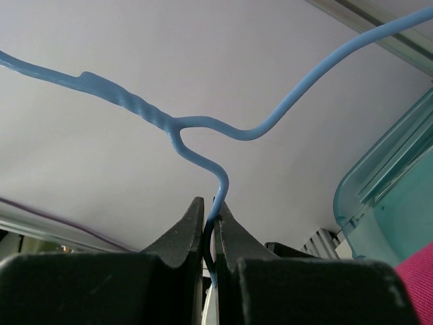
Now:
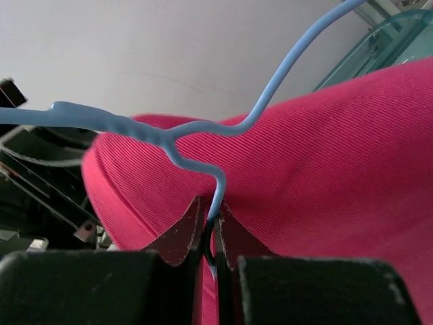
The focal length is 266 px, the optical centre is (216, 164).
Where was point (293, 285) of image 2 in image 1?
on the gripper
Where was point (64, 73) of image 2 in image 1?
[142, 138]
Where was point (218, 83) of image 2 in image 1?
[280, 139]
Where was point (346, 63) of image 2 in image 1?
[410, 115]
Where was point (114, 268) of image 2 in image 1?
on the gripper
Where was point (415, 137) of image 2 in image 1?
out of view
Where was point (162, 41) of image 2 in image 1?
[229, 106]
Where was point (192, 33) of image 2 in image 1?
[256, 97]
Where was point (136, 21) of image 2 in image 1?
[206, 91]
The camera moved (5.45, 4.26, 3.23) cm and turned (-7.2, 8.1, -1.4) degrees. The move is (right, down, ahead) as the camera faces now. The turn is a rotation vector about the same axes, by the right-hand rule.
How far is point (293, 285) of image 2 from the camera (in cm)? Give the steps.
In image 1: it moves with the camera, so can't triangulate
Estimated depth ~ 3.1 cm
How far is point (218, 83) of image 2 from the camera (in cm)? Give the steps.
In image 1: (280, 139)
Lens distortion: small
Without the rotation = (280, 139) rotated by (7.2, -8.1, 1.4) degrees = (243, 107)
Disparity in x = 243 - 218 = 25 px
Pixels from centre = 243 - 216 = 27 px
Depth = (focal length * move right - pixels from centre * move ahead) / disparity = (266 * 5.45 - 27 * 3.23) / 25 = (1449.7 - 87.21) / 25 = 1362.49 / 25 = 54.5 cm
